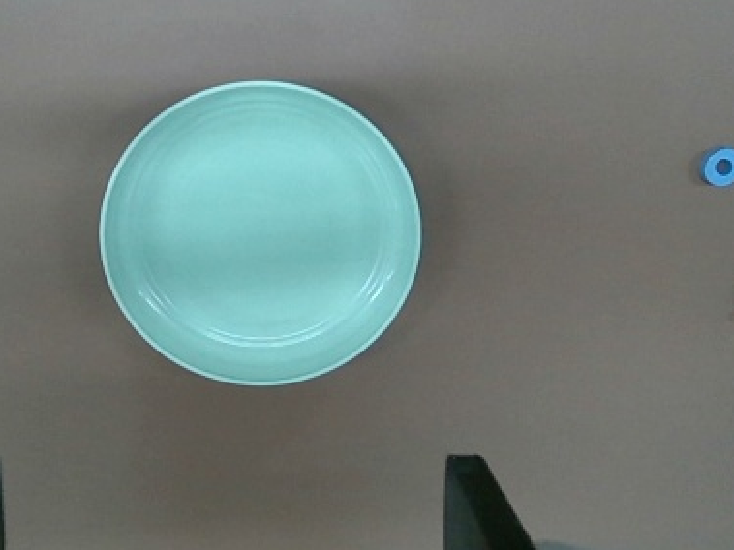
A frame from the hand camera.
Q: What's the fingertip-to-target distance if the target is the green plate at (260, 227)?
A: 320mm
